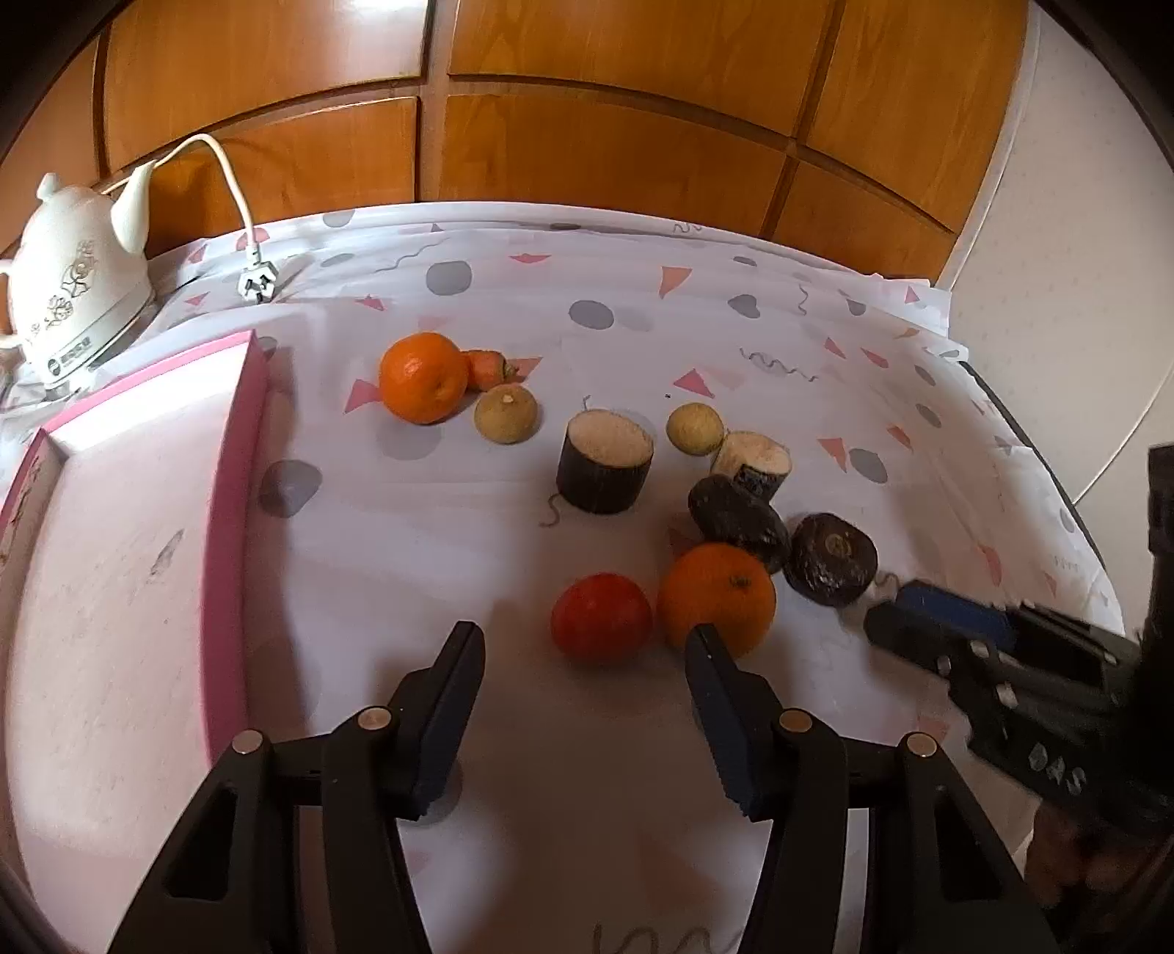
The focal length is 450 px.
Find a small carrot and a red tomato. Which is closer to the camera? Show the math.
Small carrot: pixel (491, 369), depth ≈ 20.3 cm
Red tomato: pixel (601, 621), depth ≈ 12.8 cm
Comparison: 12.8 < 20.3
Answer: red tomato
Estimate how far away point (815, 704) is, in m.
0.138
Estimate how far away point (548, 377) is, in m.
0.231
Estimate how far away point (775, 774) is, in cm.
6.1
